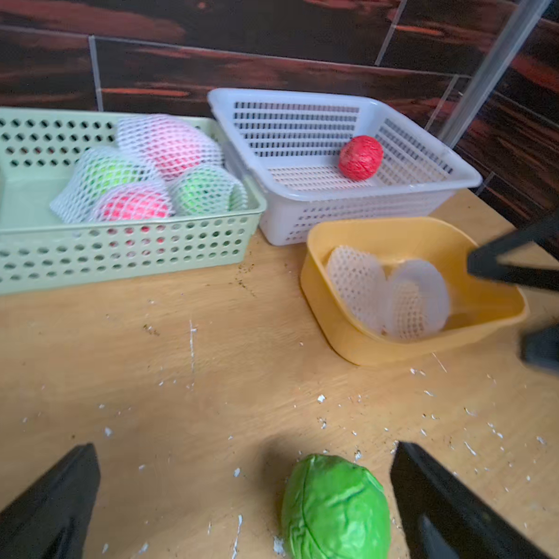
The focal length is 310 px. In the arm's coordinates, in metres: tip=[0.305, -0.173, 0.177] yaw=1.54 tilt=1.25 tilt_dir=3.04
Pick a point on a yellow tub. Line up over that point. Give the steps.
Yellow tub: at (318, 285)
Where the gripper would land: (189, 543)
Offset right in the picture ≈ 0.109 m
Offset up in the picture ≈ 0.197 m
Picture right, in the arm's axes = (cos(yaw), sin(yaw)) = (cos(1.54), sin(1.54)) = (0.031, 1.000)
Picture up, in the arm's axes = (-sin(yaw), cos(yaw)) = (-1.000, 0.031)
Move = offset right × picture right + offset up × picture up = 0.109 × (0.031, 1.000) + 0.197 × (-1.000, 0.031) = (-0.194, 0.115) m
Goal = tip + move = (0.305, -0.173) + (-0.194, 0.115) = (0.111, -0.058) m
Length of the move = √((-0.194)² + 0.115²) = 0.226 m
Lined up already (within 0.02 m)? 0.226 ≥ 0.02, so no
